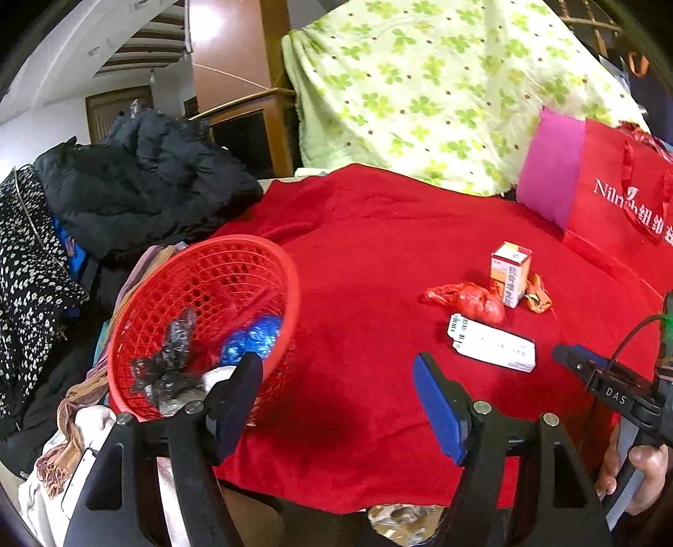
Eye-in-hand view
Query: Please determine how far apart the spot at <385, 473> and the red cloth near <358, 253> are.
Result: about 39.3 centimeters
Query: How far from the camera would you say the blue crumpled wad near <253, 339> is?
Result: about 26.7 centimeters
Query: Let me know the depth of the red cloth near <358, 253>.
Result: about 50.4 centimeters
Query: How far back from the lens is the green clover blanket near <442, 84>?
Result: about 75.4 centimeters
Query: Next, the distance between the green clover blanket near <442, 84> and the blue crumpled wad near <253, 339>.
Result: about 115.6 centimeters
